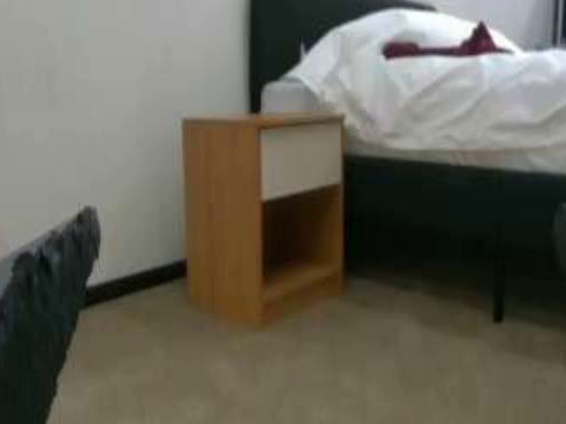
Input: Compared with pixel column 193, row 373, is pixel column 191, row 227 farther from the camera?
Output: yes
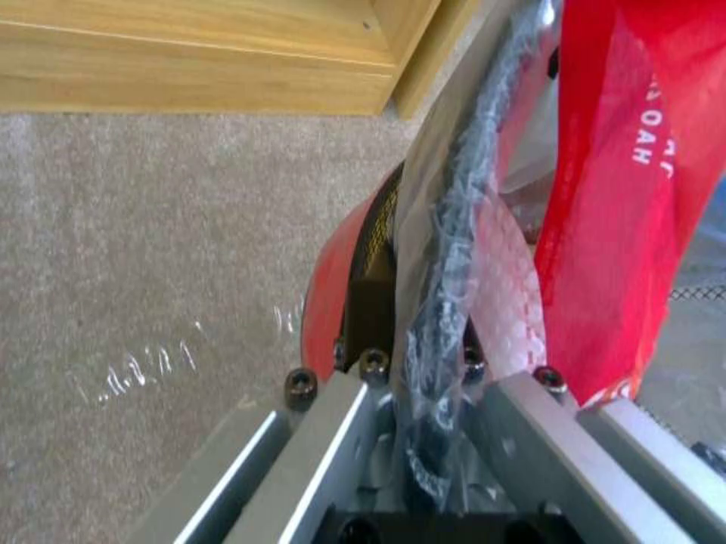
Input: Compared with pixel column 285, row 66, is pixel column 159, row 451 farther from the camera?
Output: no
